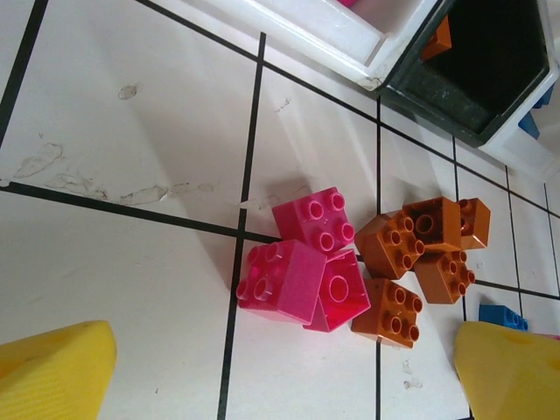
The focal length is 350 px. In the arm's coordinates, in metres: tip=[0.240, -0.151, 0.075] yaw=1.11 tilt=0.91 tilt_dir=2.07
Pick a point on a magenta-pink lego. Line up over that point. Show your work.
Magenta-pink lego: pixel (313, 219)
Going straight down, the gripper lands at: (189, 323)
Error right in the picture ≈ 0.049 m
Error up in the picture ≈ 0.047 m
Picture right, in the arm's axes = (cos(yaw), sin(yaw)) = (cos(1.11), sin(1.11)) = (0.445, 0.896)
Picture up, in the arm's axes = (-sin(yaw), cos(yaw)) = (-0.896, 0.445)
Move = error right · picture right + error up · picture up = 0.049 · (0.445, 0.896) + 0.047 · (-0.896, 0.445) = (-0.020, 0.065) m
Target = tip + move = (0.240, -0.151) + (-0.020, 0.065) = (0.220, -0.086) m
Length of the move = √((-0.020)² + 0.065²) = 0.068 m
Lined up before moving (within 0.02 m)? 0.068 ≥ 0.02, so no
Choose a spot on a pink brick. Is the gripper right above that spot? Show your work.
Pink brick: pixel (343, 295)
Going straight down, the gripper lands at: (189, 323)
Error right in the picture ≈ 0.069 m
Error up in the picture ≈ 0.011 m
Picture right, in the arm's axes = (cos(yaw), sin(yaw)) = (cos(1.11), sin(1.11)) = (0.445, 0.896)
Picture up, in the arm's axes = (-sin(yaw), cos(yaw)) = (-0.896, 0.445)
Move = error right · picture right + error up · picture up = 0.069 · (0.445, 0.896) + 0.011 · (-0.896, 0.445) = (0.021, 0.067) m
Target = tip + move = (0.240, -0.151) + (0.021, 0.067) = (0.261, -0.084) m
Length of the move = √(0.021² + 0.067²) = 0.070 m
Lined up (within 0.02 m)? 0.070 ≥ 0.02, so no
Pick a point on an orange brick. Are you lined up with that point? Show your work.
Orange brick: pixel (388, 244)
Going straight down, the gripper lands at: (189, 323)
Error right in the picture ≈ 0.107 m
Error up in the picture ≈ 0.040 m
Picture right, in the arm's axes = (cos(yaw), sin(yaw)) = (cos(1.11), sin(1.11)) = (0.445, 0.896)
Picture up, in the arm's axes = (-sin(yaw), cos(yaw)) = (-0.896, 0.445)
Move = error right · picture right + error up · picture up = 0.107 · (0.445, 0.896) + 0.040 · (-0.896, 0.445) = (0.012, 0.114) m
Target = tip + move = (0.240, -0.151) + (0.012, 0.114) = (0.252, -0.037) m
Length of the move = √(0.012² + 0.114²) = 0.115 m
Lined up (within 0.02 m)? 0.115 ≥ 0.02, so no
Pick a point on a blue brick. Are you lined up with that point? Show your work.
Blue brick: pixel (494, 314)
Going straight down, the gripper lands at: (189, 323)
Error right in the picture ≈ 0.244 m
Error up in the picture ≈ -0.004 m
Picture right, in the arm's axes = (cos(yaw), sin(yaw)) = (cos(1.11), sin(1.11)) = (0.445, 0.896)
Picture up, in the arm's axes = (-sin(yaw), cos(yaw)) = (-0.896, 0.445)
Move = error right · picture right + error up · picture up = 0.244 · (0.445, 0.896) + (-0.004) · (-0.896, 0.445) = (0.112, 0.217) m
Target = tip + move = (0.240, -0.151) + (0.112, 0.217) = (0.352, 0.066) m
Length of the move = √(0.112² + 0.217²) = 0.244 m
Lined up (within 0.02 m)? 0.244 ≥ 0.02, so no
